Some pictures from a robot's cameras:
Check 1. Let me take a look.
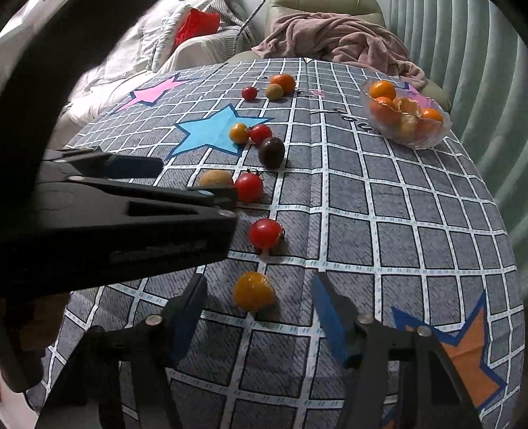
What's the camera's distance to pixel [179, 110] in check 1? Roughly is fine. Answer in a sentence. Along the camera's viewing axis, pixel [179, 110] in check 1 is 0.30 meters out.
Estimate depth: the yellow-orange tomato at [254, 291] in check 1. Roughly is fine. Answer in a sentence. The yellow-orange tomato at [254, 291] in check 1 sits 0.10 meters from the camera.
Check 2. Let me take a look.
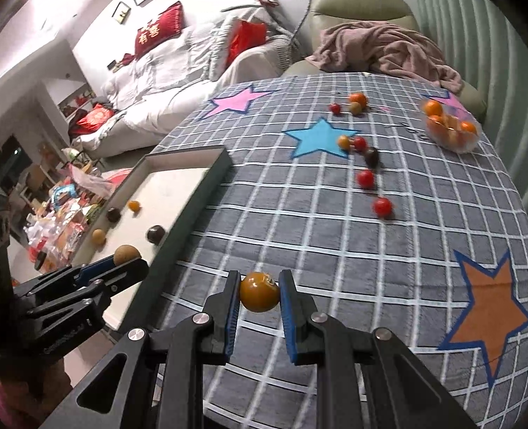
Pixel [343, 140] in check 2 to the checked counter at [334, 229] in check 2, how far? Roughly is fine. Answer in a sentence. Pixel [343, 140] in check 2 and the checked counter at [334, 229] in check 2 sit about 0.14 meters from each other.
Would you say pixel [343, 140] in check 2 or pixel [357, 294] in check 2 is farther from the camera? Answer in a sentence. Of the pair pixel [343, 140] in check 2 and pixel [357, 294] in check 2, the one farther out is pixel [343, 140] in check 2.
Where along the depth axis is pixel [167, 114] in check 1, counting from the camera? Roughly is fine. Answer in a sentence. Seen from the camera, pixel [167, 114] in check 1 lies at a depth of 0.29 meters.
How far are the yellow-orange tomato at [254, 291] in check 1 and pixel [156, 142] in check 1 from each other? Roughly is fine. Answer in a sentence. The real-world distance between the yellow-orange tomato at [254, 291] in check 1 and pixel [156, 142] in check 1 is approximately 0.23 meters.
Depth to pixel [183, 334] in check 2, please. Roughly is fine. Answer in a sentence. Pixel [183, 334] in check 2 sits 0.06 meters from the camera.
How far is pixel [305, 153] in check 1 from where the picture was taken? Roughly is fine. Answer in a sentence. In camera coordinates, pixel [305, 153] in check 1 has a depth of 0.20 meters.
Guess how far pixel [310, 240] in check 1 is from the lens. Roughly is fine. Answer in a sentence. From where the picture was taken, pixel [310, 240] in check 1 is about 0.14 meters away.
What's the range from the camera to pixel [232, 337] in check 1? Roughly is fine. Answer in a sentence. Seen from the camera, pixel [232, 337] in check 1 lies at a depth of 0.11 meters.
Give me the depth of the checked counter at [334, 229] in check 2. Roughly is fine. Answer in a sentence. The checked counter at [334, 229] in check 2 sits 0.21 meters from the camera.
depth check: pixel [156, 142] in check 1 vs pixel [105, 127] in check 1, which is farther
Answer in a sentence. Between pixel [156, 142] in check 1 and pixel [105, 127] in check 1, the one lying at greater depth is pixel [105, 127] in check 1.
